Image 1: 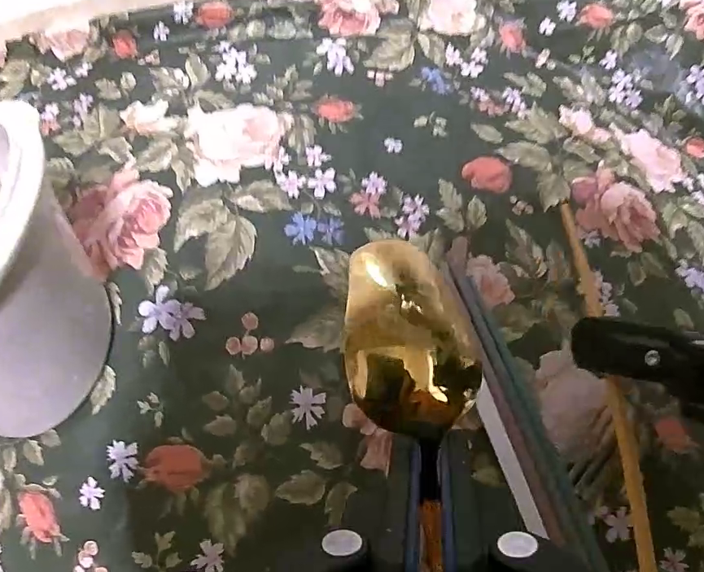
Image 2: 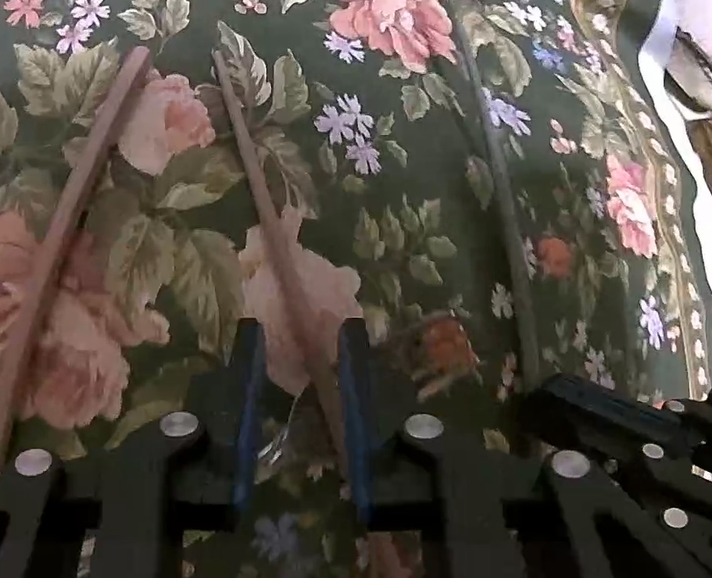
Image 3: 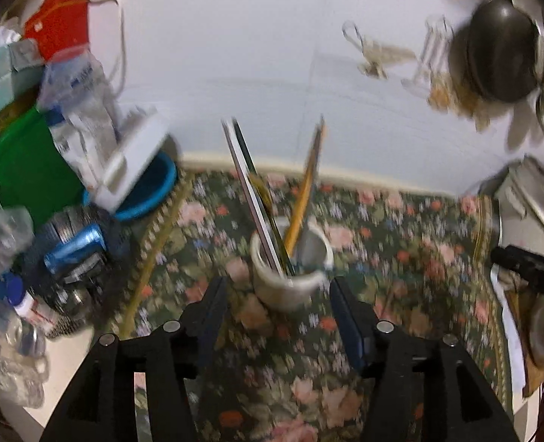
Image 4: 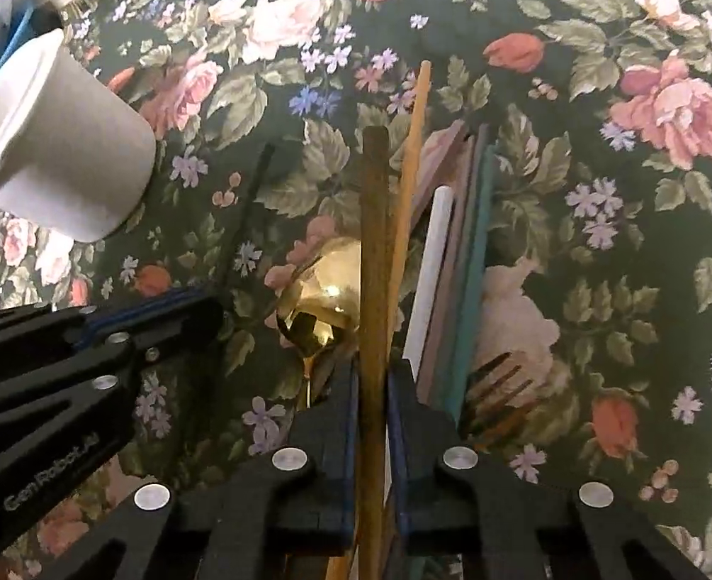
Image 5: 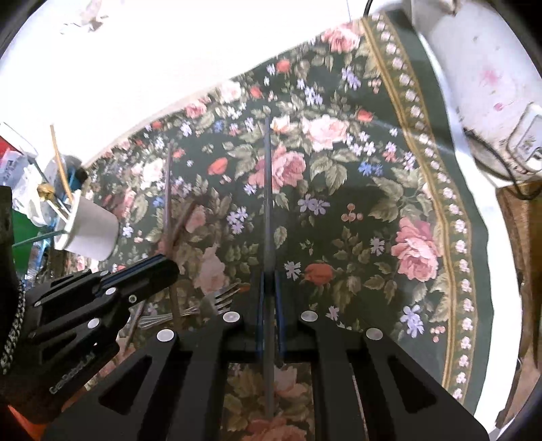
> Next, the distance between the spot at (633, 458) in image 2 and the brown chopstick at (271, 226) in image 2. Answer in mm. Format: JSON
{"answer_mm": 125}
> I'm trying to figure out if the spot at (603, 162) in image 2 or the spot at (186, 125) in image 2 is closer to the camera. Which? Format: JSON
{"answer": "spot at (186, 125) in image 2"}
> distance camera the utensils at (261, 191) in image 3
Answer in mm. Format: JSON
{"answer_mm": 242}
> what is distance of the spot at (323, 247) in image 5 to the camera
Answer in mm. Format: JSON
{"answer_mm": 166}
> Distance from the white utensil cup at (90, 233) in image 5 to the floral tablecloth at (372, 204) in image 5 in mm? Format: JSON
{"answer_mm": 346}
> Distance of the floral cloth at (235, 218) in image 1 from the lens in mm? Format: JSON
{"answer_mm": 220}
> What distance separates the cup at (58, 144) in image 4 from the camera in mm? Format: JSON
{"answer_mm": 155}
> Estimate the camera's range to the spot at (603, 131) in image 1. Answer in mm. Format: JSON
{"answer_mm": 284}
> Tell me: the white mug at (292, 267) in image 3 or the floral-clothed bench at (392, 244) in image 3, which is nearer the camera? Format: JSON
{"answer": "white mug"}
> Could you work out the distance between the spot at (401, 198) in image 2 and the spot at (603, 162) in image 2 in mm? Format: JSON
{"answer_mm": 135}
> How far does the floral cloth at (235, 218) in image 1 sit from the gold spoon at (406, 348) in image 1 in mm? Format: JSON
{"answer_mm": 134}
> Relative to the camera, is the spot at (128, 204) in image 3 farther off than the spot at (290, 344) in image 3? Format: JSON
{"answer": true}
